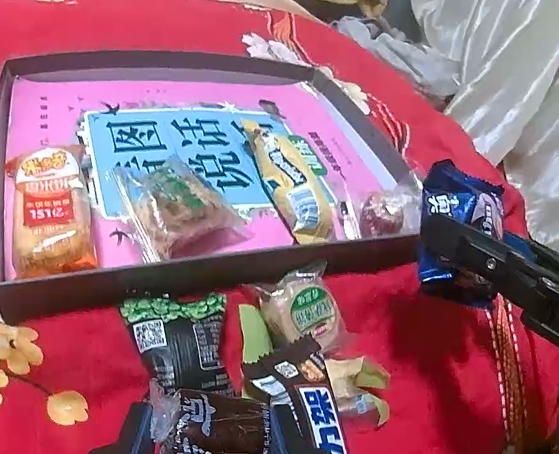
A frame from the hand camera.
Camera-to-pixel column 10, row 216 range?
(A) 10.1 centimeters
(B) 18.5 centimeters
B
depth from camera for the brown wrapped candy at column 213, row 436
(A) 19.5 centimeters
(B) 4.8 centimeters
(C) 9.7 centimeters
C
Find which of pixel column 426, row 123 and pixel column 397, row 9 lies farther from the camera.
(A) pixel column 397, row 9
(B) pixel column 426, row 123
A
